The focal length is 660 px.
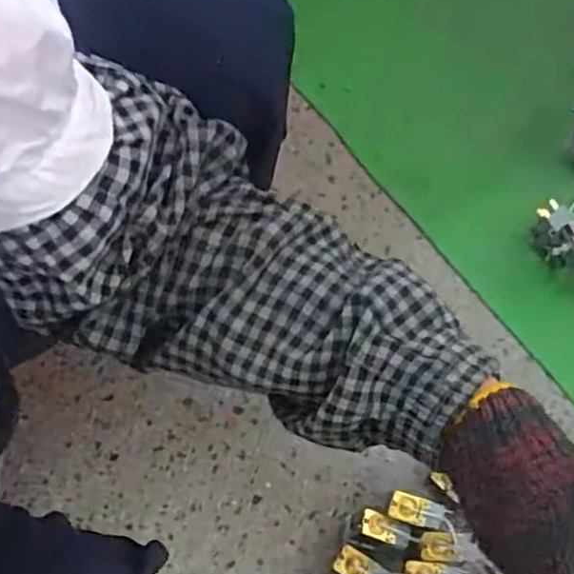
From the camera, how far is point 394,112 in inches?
30.36

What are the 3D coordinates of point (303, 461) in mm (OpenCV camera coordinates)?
(16, 170, 629)

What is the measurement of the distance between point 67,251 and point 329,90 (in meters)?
0.523

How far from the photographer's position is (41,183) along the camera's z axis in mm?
280

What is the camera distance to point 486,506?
10.13 inches

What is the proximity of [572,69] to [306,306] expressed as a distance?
61.2 centimetres

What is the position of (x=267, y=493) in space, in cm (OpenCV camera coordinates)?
(-1.8, 19.8, 61.7)

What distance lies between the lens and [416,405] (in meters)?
0.291

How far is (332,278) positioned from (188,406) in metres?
0.378

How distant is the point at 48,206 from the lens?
28.8 centimetres

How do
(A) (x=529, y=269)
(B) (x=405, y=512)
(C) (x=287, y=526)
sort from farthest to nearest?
(A) (x=529, y=269) → (C) (x=287, y=526) → (B) (x=405, y=512)

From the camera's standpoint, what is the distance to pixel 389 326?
0.298 meters

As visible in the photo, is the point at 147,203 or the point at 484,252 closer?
the point at 147,203

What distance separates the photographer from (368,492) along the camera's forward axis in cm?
60.4

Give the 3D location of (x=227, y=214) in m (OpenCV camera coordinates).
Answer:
(-0.026, -0.032, 0.327)

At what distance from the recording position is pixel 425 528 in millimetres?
540

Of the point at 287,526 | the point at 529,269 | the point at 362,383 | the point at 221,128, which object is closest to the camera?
the point at 362,383

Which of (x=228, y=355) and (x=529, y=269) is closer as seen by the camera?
(x=228, y=355)

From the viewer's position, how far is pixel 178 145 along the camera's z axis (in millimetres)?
336

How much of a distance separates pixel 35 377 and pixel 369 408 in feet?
1.538

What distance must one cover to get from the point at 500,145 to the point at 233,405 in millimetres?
411

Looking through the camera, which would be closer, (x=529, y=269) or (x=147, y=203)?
(x=147, y=203)

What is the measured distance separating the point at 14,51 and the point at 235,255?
119 millimetres
